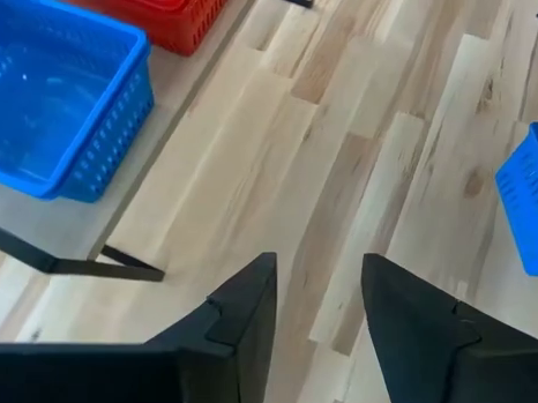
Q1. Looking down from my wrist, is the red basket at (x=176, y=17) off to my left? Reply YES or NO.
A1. YES

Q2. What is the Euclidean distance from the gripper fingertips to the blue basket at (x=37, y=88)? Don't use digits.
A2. twenty-nine centimetres

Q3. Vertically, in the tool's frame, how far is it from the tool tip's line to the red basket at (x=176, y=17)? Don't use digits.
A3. nine centimetres up

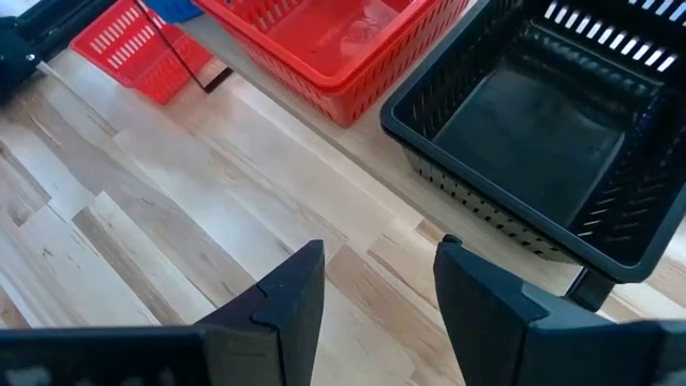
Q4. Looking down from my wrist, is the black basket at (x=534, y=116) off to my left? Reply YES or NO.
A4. NO

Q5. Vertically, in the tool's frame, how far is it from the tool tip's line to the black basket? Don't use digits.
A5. three centimetres up

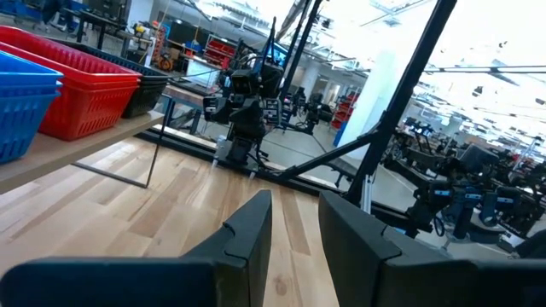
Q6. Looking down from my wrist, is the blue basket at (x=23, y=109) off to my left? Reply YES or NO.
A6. YES

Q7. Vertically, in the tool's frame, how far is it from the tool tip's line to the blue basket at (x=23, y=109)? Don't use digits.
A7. two centimetres up

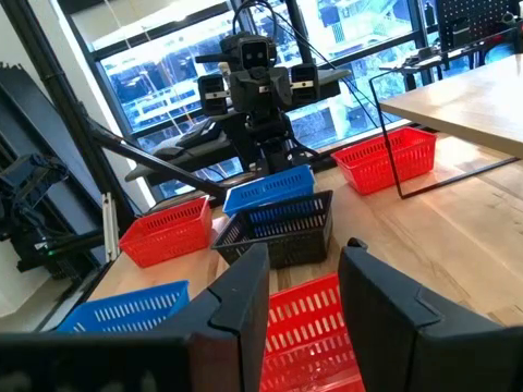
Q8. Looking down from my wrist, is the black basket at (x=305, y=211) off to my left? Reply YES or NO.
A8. NO

